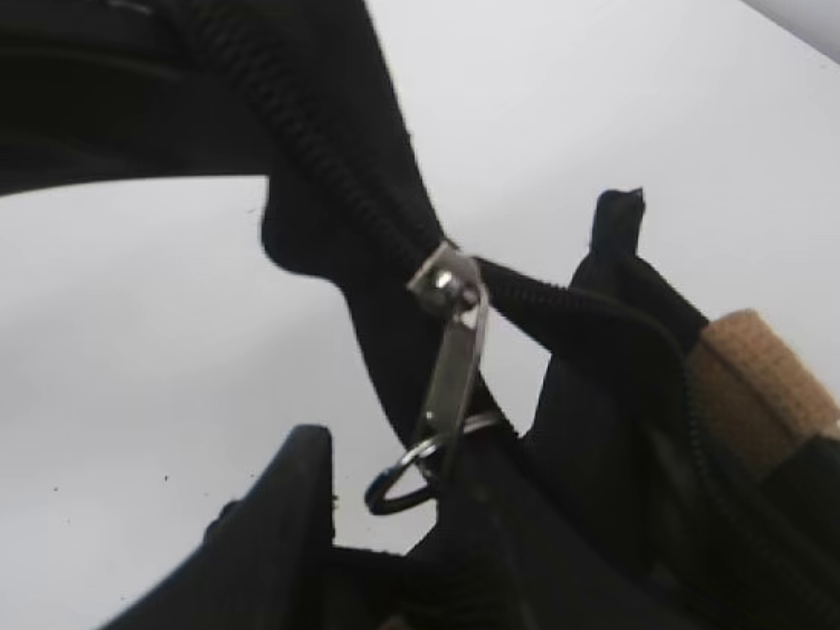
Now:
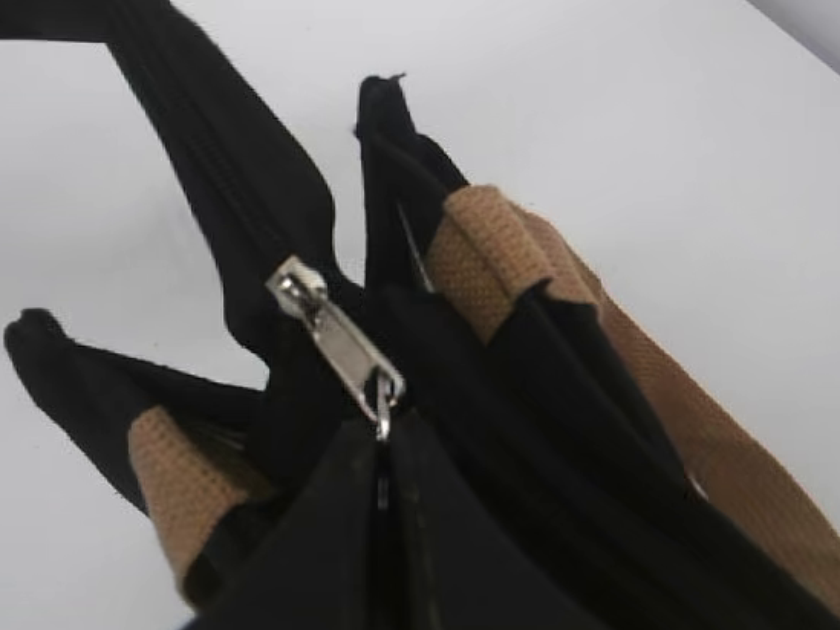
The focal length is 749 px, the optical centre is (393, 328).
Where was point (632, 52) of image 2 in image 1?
[758, 129]
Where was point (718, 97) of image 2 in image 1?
out of view
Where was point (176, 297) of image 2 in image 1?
[280, 403]
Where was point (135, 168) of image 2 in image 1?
[231, 264]
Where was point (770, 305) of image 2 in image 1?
out of view
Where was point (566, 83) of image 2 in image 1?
[689, 163]
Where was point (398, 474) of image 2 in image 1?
on the gripper
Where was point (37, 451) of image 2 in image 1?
[135, 582]
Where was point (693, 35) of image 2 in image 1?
[824, 110]
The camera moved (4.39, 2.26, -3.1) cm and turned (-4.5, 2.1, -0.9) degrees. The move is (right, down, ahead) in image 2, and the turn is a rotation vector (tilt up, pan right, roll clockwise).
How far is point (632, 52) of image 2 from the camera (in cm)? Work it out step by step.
In image 1: (758, 129)
Lens distortion: small
Without the rotation = (758, 129) rotated by (4.5, -2.1, 0.9) degrees = (736, 74)
Disparity in x = 736 − 632 = 104 px
Pixels from centre = 736 − 393 = 343 px
Depth = (focal length × move right − pixels from centre × move ahead) ÷ disparity = (749 × 4.39 − 343 × (-3.1)) ÷ 104 = (3288.11 − (-1063.3)) ÷ 104 = 4351.41 ÷ 104 = 41.8 cm
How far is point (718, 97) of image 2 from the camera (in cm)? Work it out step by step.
In image 1: out of view, so can't triangulate
Estimated depth ≈ 40.5 cm
